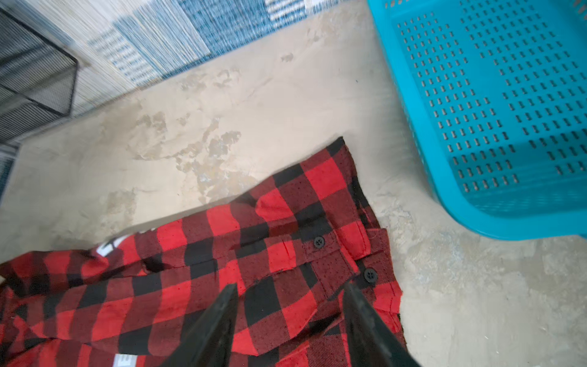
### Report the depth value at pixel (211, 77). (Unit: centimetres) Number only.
40.1

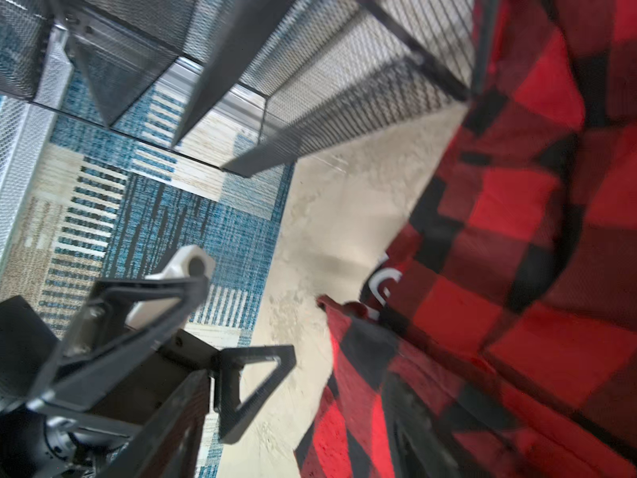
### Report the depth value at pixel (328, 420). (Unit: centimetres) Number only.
20.0

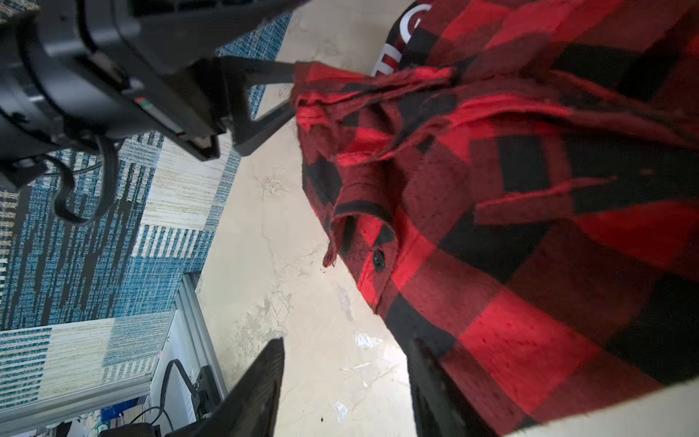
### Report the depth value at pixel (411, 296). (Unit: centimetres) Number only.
15.0

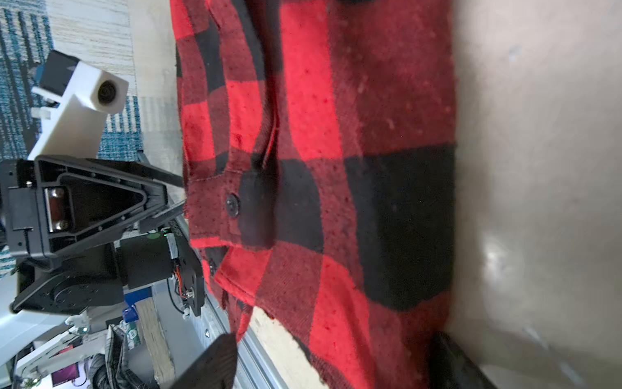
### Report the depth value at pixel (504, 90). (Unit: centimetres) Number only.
6.6

